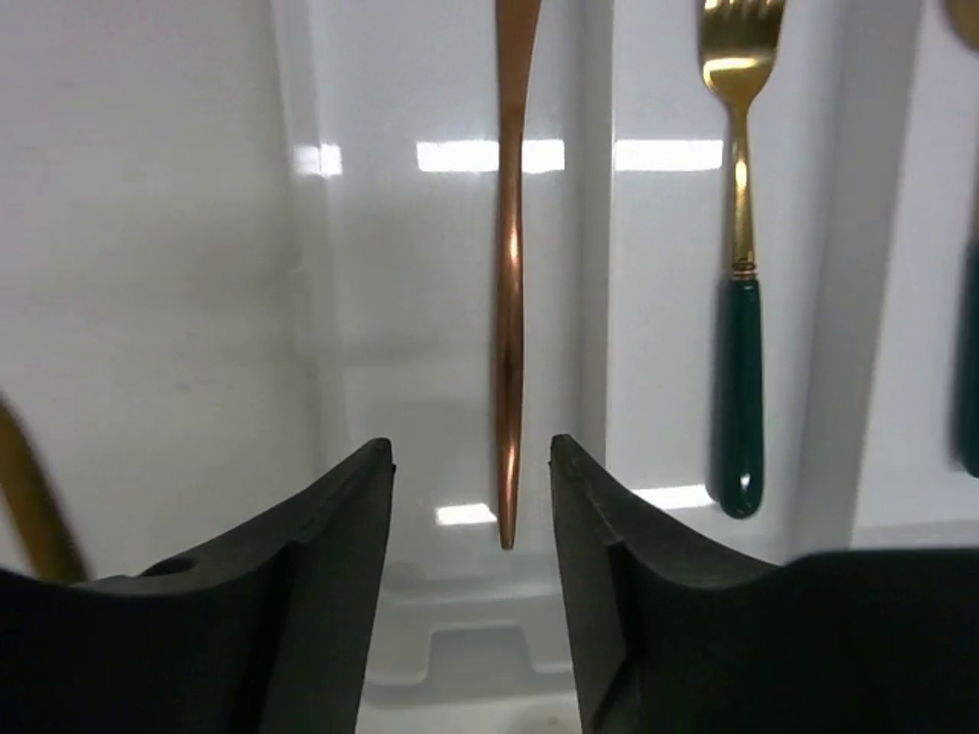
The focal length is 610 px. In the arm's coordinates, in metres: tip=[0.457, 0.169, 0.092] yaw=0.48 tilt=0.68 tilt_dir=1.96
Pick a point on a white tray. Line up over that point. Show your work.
White tray: at (865, 115)
Going straight down, the gripper lands at: (465, 399)
Offset right in the image ≈ 0.126 m
Offset up in the image ≈ 0.089 m
Image right, in the arm's axes = (cos(yaw), sin(yaw)) = (cos(0.48), sin(0.48)) = (0.887, 0.462)
Image up, in the arm's axes = (-sin(yaw), cos(yaw)) = (-0.462, 0.887)
Move = offset right × image right + offset up × image up = 0.126 × (0.887, 0.462) + 0.089 × (-0.462, 0.887) = (0.071, 0.137) m
Goal = tip + move = (0.457, 0.169) + (0.071, 0.137) = (0.528, 0.306) m
Length of the move = √(0.071² + 0.137²) = 0.154 m
Lined up before moving (within 0.02 m)? 0.154 ≥ 0.02, so no
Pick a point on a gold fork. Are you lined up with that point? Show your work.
Gold fork: at (739, 29)
Going straight down, the gripper lands at: (465, 399)
Offset right in the image ≈ 0.081 m
Offset up in the image ≈ 0.110 m
Image right, in the arm's axes = (cos(yaw), sin(yaw)) = (cos(0.48), sin(0.48)) = (0.887, 0.462)
Image up, in the arm's axes = (-sin(yaw), cos(yaw)) = (-0.462, 0.887)
Move = offset right × image right + offset up × image up = 0.081 × (0.887, 0.462) + 0.110 × (-0.462, 0.887) = (0.021, 0.135) m
Goal = tip + move = (0.457, 0.169) + (0.021, 0.135) = (0.478, 0.304) m
Length of the move = √(0.021² + 0.135²) = 0.137 m
Lined up (within 0.02 m)? 0.137 ≥ 0.02, so no
